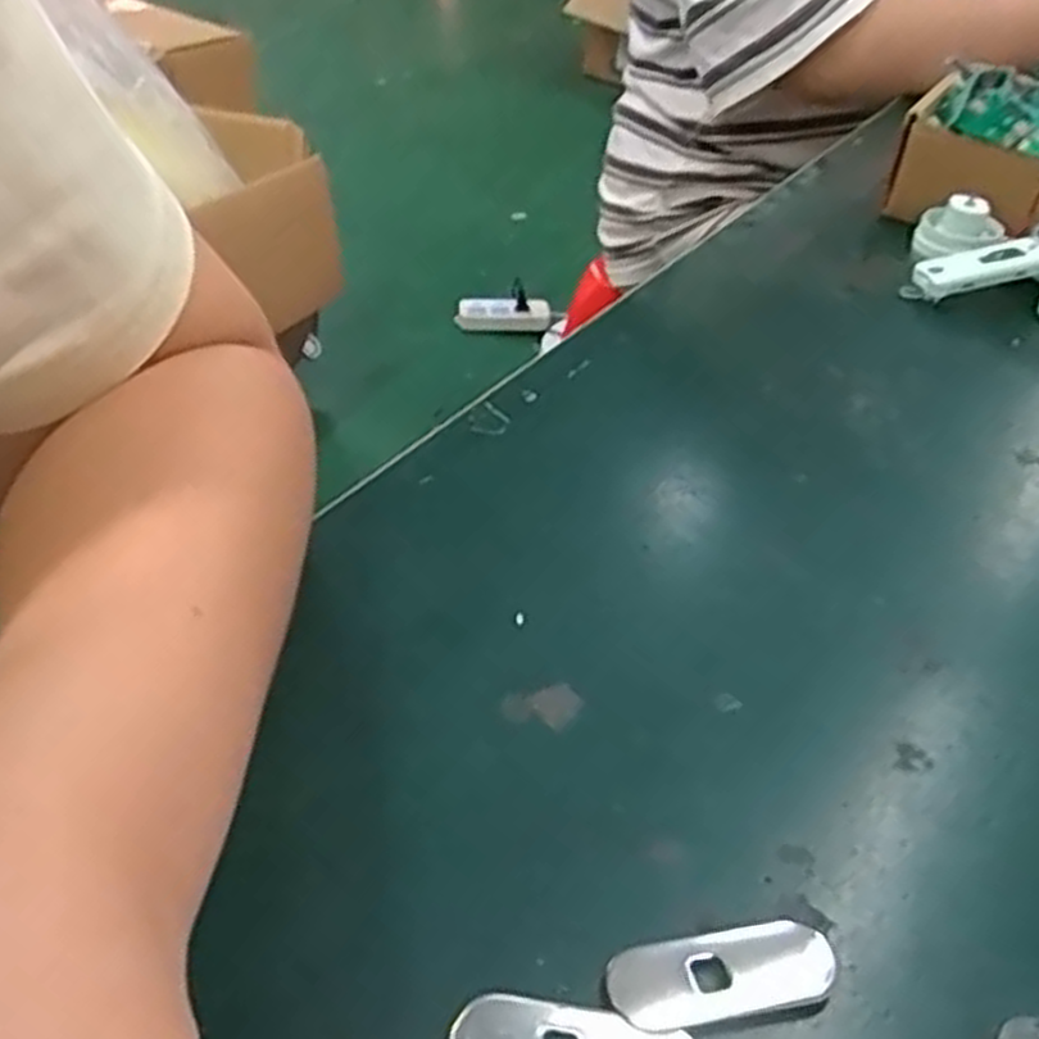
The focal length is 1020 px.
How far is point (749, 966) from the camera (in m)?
0.218
